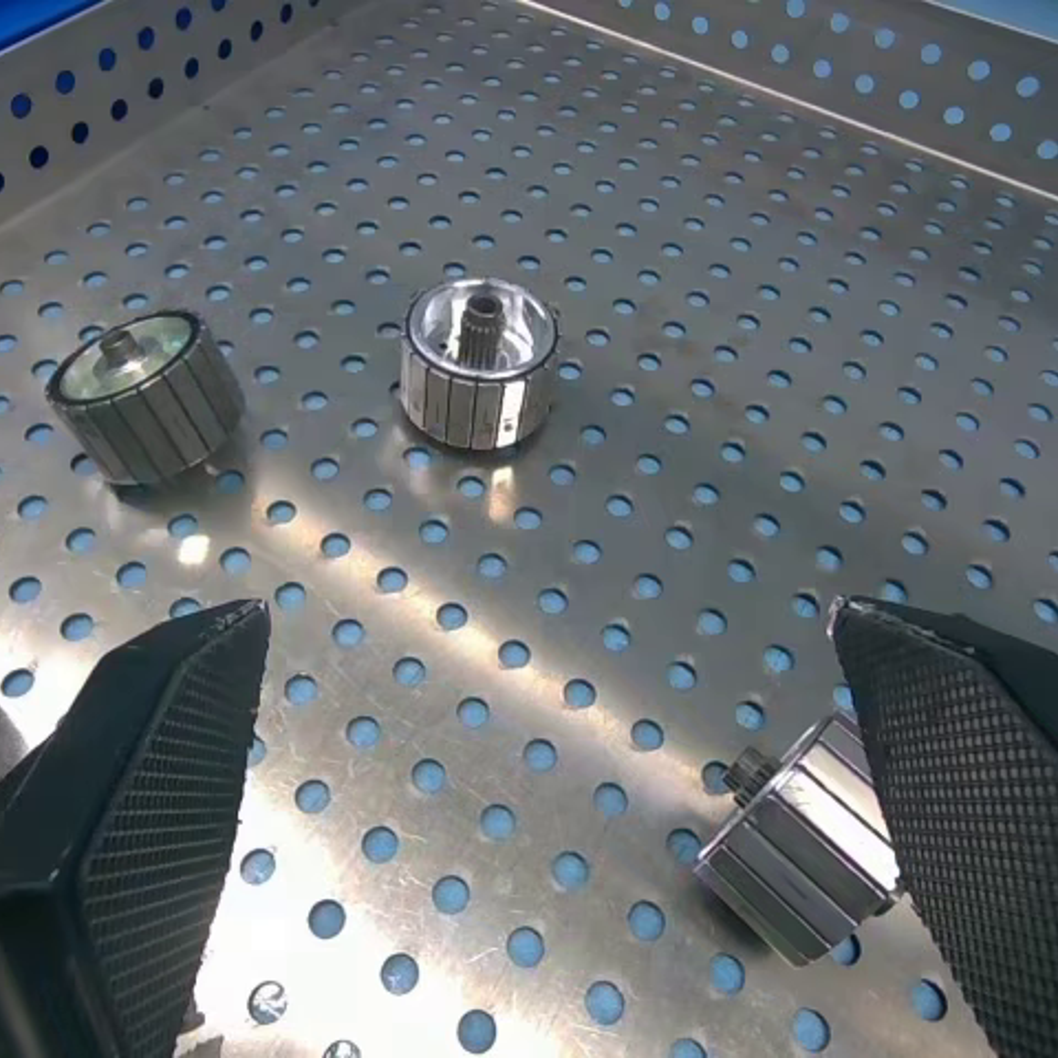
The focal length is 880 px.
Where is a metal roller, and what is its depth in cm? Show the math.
Position in the image: (146, 395)
Edges: (79, 440), (222, 357)
Size in pixels = sqrt((222 - 79)**2 + (440 - 357)**2) = 165 px
Actual size ~ 3.7 cm
Depth = focal length * actual size / size in pixels = 880 * 3.7 / 165 = 19.7 cm
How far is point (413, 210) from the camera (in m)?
0.277
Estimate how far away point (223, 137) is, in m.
0.292
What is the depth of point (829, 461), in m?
0.230
